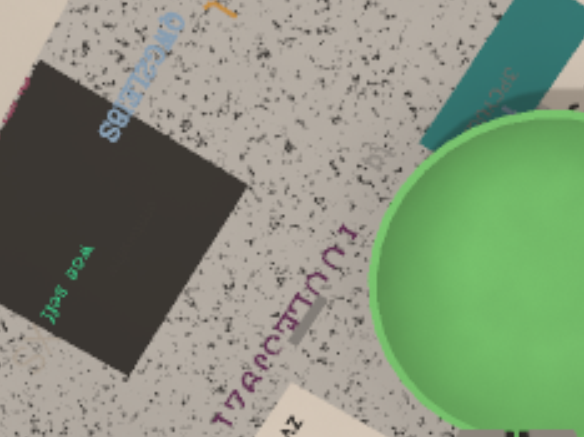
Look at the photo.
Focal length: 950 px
Let me know the depth of the bowl @ column 547, row 275. I need it in cm. Round it. Digits only.

36

Determine whether point column 248, row 153 is positioned at a distance of less than 24 centimetres from the camera.

No

In the actual world, the bowl @ column 547, row 275 is how far from point column 248, row 153 in cm? Round it. Digits only.

12

How far does point column 198, row 360 lie from the point of view of this shot in cm? Round it. Digits only.

39

